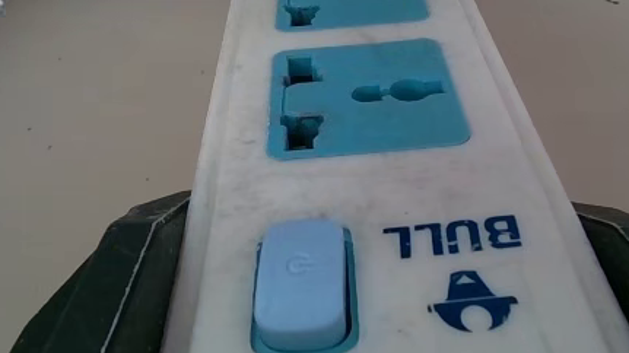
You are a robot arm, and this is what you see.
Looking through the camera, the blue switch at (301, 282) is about 6.8 centimeters away.
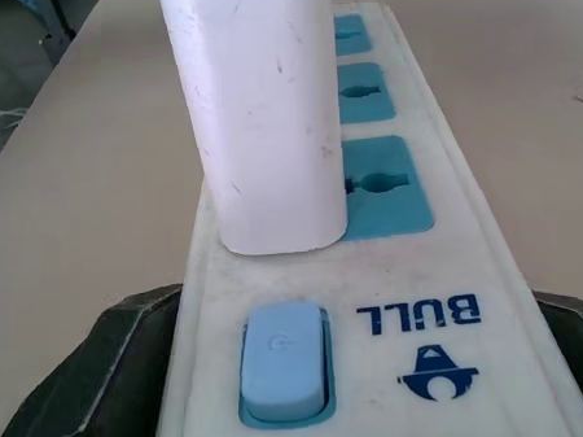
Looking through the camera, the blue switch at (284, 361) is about 6.9 centimeters away.
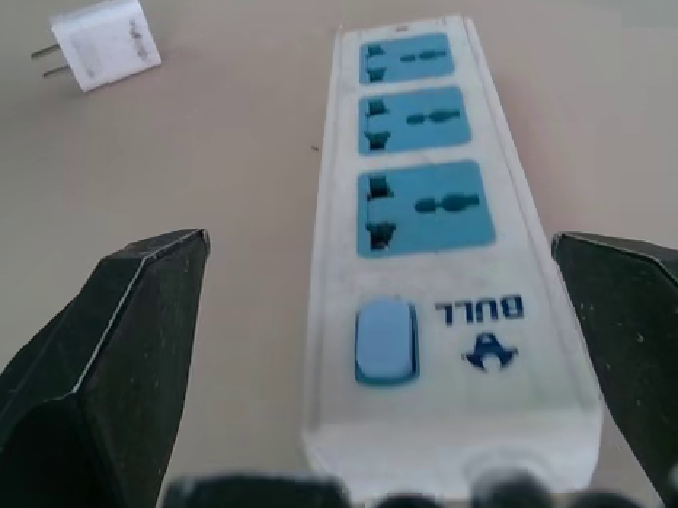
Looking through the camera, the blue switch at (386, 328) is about 12.1 centimeters away.
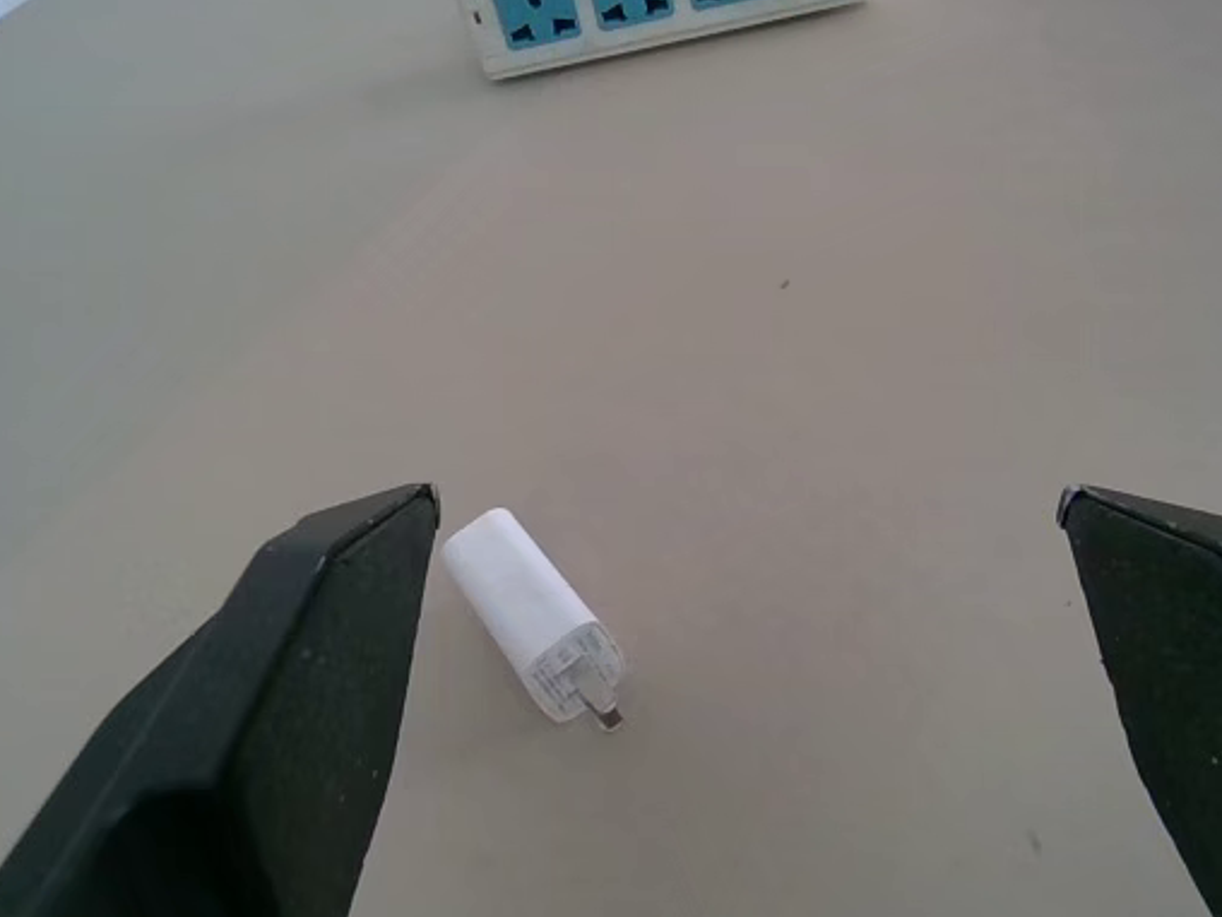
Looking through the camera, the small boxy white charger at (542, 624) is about 21.7 centimeters away.
